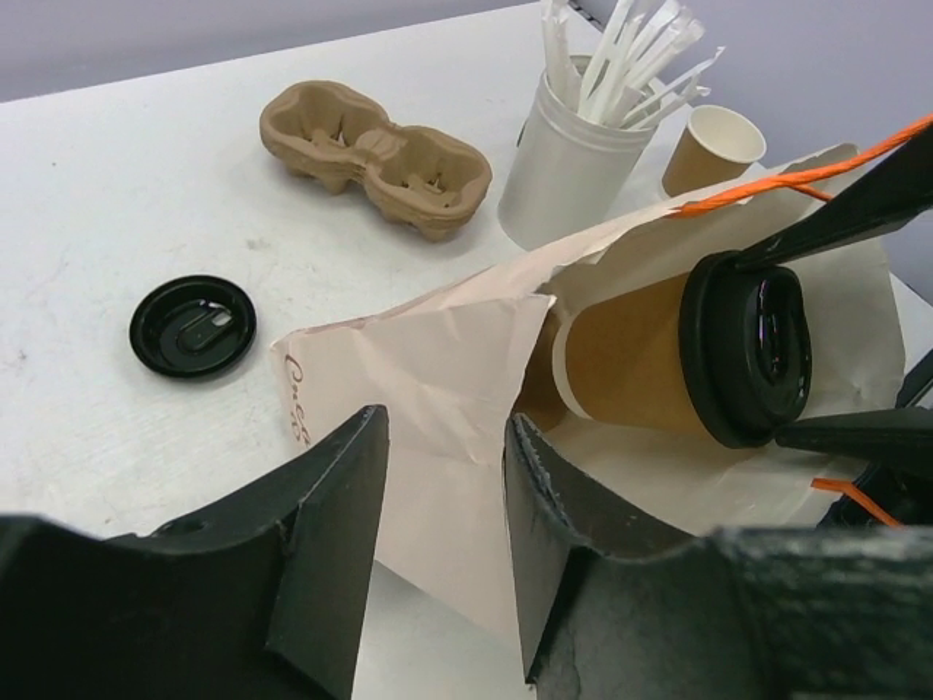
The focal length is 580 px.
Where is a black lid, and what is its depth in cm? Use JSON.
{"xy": [193, 328], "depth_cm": 44.6}
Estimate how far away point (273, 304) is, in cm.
48.2
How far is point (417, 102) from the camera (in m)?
0.665
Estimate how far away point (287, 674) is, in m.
0.080
